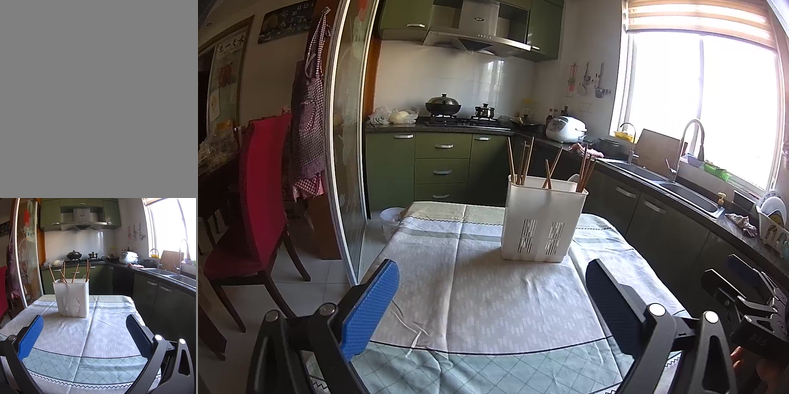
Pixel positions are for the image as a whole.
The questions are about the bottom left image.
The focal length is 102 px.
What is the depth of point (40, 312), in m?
0.474
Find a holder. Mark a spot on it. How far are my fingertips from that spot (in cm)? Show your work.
Where the fingertips would meet: pixel (84, 316), depth: about 12.9 cm
Holder: pixel (73, 299), depth: about 39.9 cm
Ahead = object depth - fingertip depth = 39.9 - 12.9 = 27.0 cm
Right of the fingertips: about -4.1 cm
Down from the fingertips: about 0.6 cm
Total distance = sqrt(ahead^2 + right^2 + down^2) = sqrt(27.0^2 + (-4.1)^2 + 0.6^2) = 27.3 cm
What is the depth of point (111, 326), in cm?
35.3
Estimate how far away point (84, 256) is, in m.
2.325
